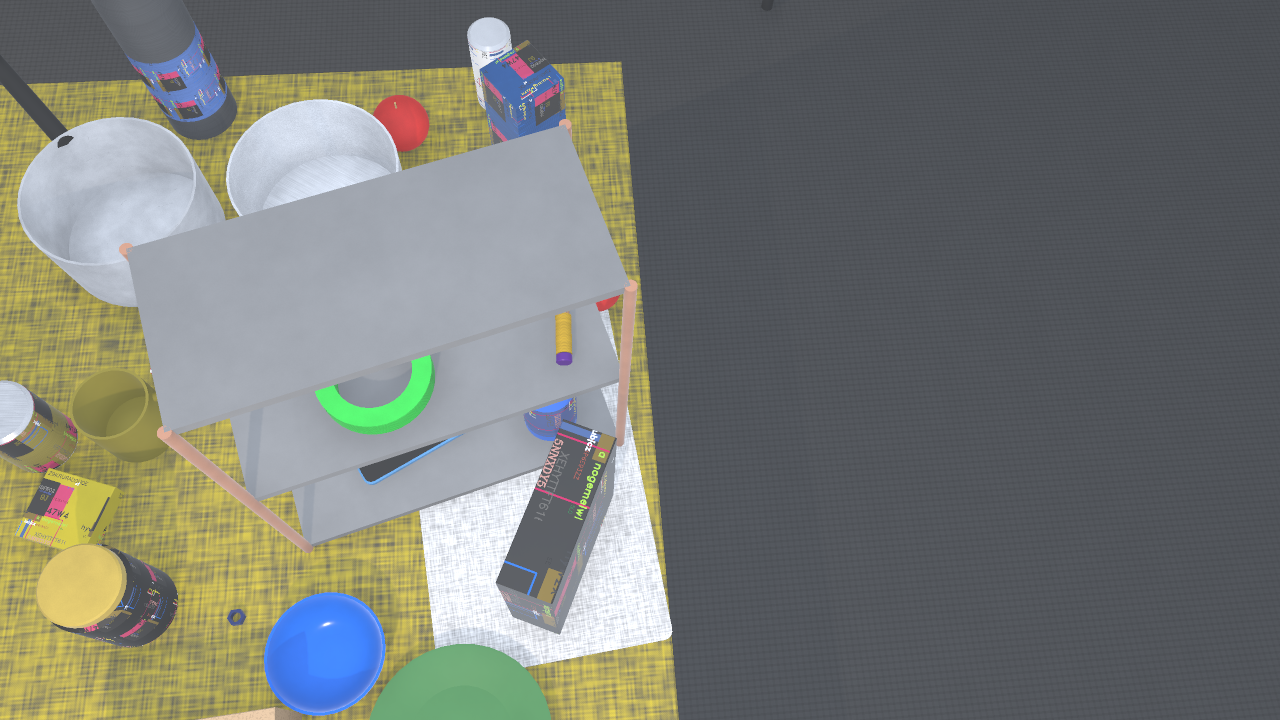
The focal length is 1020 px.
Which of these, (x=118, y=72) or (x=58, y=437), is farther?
(x=118, y=72)

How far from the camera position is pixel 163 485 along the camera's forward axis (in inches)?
46.04

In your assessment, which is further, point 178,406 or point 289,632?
point 289,632

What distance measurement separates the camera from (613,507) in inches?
46.44

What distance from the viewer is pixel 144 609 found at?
3.406ft

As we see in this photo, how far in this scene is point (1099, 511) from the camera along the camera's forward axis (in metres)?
2.042

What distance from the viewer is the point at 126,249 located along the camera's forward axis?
82.0 cm

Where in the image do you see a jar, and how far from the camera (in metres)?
(106, 595), 0.982 metres

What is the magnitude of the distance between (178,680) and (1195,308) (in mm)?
2098

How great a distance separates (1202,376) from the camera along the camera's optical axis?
216.4 centimetres

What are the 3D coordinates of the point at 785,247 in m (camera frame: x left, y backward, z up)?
(-0.320, -2.242, 0.247)

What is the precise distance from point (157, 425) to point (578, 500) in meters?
0.521

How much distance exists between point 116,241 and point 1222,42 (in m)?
2.505

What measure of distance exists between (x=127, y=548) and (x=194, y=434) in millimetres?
144

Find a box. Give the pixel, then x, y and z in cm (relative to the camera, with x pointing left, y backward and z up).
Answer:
[522,94], at (13.5, -116.9, 30.4)

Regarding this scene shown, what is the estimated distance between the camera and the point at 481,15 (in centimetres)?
244.9

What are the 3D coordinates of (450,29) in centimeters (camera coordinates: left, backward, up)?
(45.1, -243.0, 78.7)

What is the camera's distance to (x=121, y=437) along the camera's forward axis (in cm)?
110.5

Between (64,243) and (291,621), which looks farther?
(64,243)
